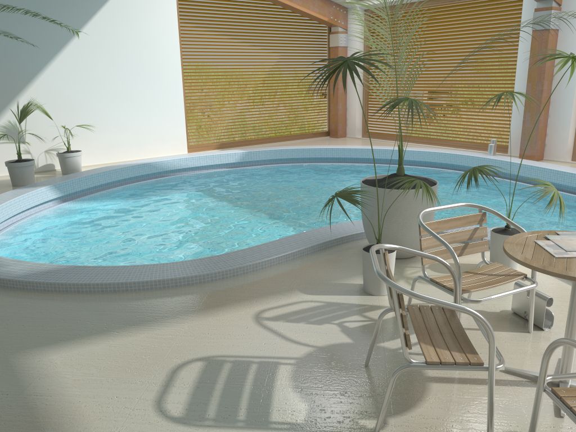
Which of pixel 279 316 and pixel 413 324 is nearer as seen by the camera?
pixel 413 324

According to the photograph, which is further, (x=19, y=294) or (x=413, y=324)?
(x=19, y=294)

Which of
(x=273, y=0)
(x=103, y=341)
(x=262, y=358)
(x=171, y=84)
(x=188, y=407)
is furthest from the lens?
(x=273, y=0)

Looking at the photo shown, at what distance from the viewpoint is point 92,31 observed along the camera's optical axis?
8798 millimetres

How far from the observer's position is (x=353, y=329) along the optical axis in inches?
124

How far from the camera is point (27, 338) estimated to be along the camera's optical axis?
3.12 m

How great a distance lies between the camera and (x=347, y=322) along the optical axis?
324 cm

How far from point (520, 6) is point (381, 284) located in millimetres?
8019

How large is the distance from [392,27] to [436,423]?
35.5 ft

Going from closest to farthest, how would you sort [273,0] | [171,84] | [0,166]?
[0,166], [171,84], [273,0]

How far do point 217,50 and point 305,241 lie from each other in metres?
14.1

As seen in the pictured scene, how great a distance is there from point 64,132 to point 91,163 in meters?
1.23

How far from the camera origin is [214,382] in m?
2.63

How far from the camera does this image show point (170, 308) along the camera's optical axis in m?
3.48

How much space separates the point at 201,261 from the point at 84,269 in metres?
0.93

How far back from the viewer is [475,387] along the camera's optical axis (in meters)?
2.54

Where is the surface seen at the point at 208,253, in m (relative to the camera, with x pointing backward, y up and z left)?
(-5.30, -0.40, 0.85)

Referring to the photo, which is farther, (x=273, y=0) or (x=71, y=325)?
(x=273, y=0)

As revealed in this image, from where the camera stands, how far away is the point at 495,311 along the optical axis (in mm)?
3337

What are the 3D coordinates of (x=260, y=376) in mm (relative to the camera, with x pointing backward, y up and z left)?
(-2673, -861, 146)

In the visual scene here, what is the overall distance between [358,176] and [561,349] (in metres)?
6.40

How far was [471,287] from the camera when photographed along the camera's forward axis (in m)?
2.86

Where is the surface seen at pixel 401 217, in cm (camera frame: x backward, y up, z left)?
(-409, -1, -93)
